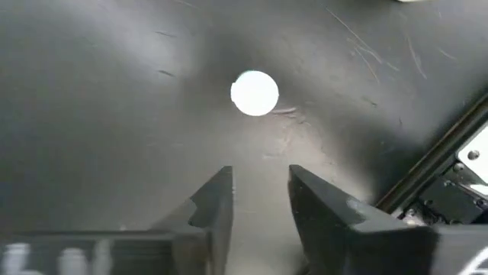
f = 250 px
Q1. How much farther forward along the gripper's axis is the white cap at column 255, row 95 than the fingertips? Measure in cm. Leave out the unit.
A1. 5.4

